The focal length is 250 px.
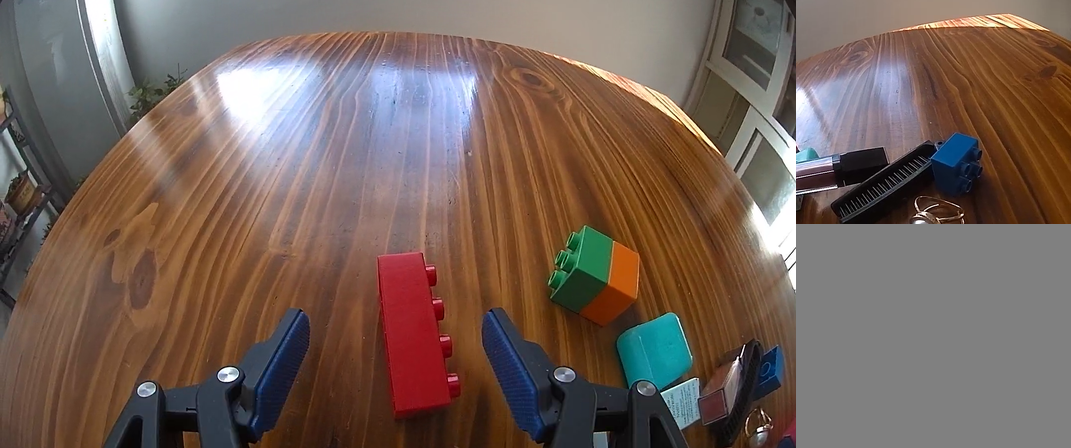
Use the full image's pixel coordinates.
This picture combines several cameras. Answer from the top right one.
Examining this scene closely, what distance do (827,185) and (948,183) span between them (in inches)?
3.63

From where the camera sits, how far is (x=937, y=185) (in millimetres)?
172

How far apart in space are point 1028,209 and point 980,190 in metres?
0.038

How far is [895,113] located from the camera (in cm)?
28.0

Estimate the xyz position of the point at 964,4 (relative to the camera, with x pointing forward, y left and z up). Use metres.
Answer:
(1.159, -0.153, 0.545)

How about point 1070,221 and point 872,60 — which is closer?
point 1070,221

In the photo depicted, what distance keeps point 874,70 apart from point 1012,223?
35.1 cm

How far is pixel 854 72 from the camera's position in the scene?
43.7 centimetres

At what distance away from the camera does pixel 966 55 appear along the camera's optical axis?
406 mm

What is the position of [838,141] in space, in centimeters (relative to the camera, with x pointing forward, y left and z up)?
(25.4, 10.3, -2.9)

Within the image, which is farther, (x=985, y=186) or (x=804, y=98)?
(x=804, y=98)

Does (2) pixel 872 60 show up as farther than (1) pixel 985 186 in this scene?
Yes

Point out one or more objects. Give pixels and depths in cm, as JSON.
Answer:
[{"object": "comb", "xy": [885, 191], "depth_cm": 16.3}, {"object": "blue brick", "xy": [958, 169], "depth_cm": 15.4}]

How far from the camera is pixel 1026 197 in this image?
15.5cm

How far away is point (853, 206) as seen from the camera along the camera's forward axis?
158mm

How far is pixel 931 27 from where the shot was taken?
63.6cm

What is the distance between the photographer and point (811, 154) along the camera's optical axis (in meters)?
0.220

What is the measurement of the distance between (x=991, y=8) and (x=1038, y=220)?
122.7 cm
